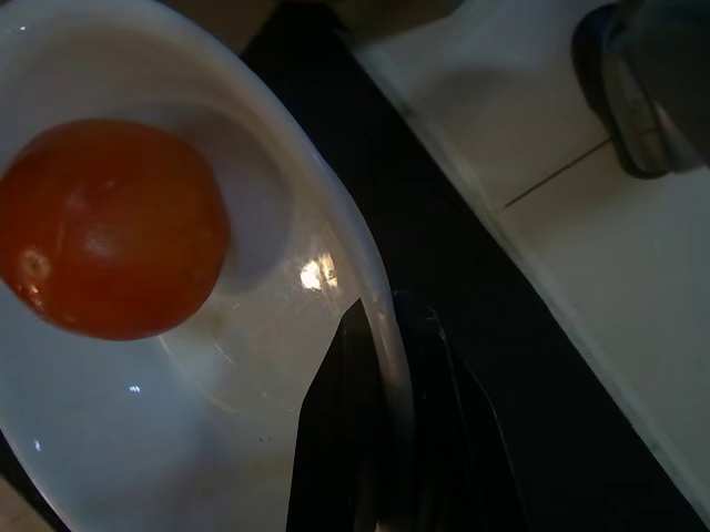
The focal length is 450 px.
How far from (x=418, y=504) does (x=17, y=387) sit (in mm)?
150

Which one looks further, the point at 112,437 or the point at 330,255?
the point at 112,437

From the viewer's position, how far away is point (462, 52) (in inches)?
21.63

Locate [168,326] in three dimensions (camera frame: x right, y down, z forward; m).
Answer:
(-0.046, 0.015, 0.108)

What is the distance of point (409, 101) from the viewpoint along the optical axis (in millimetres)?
577

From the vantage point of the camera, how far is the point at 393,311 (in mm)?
73

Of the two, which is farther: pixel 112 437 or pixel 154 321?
pixel 112 437

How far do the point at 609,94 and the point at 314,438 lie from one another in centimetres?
56.9

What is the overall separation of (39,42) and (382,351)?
9.0 centimetres

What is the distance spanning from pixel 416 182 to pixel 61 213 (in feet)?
1.776

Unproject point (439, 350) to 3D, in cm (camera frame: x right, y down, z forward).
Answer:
(1.3, 1.4, 7.3)

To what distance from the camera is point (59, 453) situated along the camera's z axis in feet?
0.500

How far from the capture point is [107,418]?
0.517ft

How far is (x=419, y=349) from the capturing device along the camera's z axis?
2.87 inches

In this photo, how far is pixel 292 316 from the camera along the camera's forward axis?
0.410ft

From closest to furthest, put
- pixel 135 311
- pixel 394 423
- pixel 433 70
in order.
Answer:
pixel 394 423
pixel 135 311
pixel 433 70

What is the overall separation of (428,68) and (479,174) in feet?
0.486

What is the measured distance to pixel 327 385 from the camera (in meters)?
0.074

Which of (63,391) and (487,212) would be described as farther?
(487,212)

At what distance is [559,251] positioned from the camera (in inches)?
23.60

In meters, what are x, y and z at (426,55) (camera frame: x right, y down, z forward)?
(0.084, -0.259, 0.557)

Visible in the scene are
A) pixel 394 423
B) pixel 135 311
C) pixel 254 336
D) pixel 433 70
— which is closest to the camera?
pixel 394 423

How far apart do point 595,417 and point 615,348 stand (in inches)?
4.15
